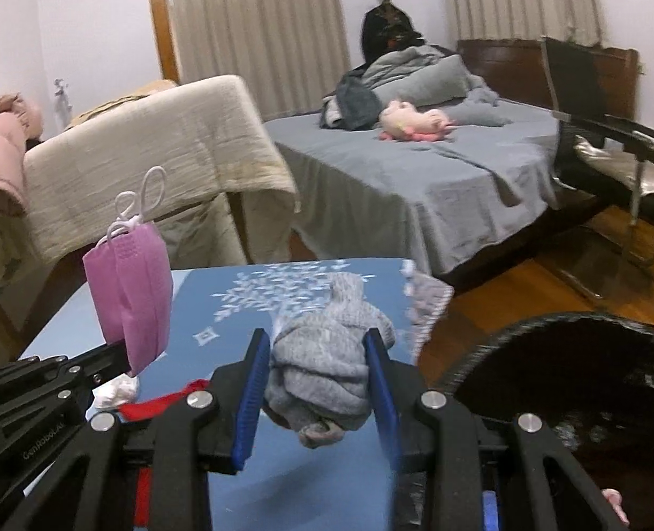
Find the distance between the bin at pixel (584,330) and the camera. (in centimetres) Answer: 26.7
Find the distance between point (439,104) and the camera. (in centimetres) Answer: 144.4
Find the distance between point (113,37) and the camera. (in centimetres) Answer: 164.9
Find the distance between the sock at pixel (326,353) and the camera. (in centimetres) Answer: 10.8
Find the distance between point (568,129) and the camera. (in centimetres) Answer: 90.2
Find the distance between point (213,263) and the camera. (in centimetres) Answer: 149.6
